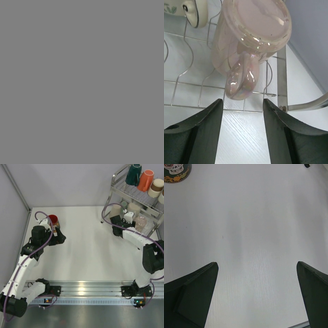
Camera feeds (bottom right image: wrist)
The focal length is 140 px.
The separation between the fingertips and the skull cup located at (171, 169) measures 26.6 centimetres.
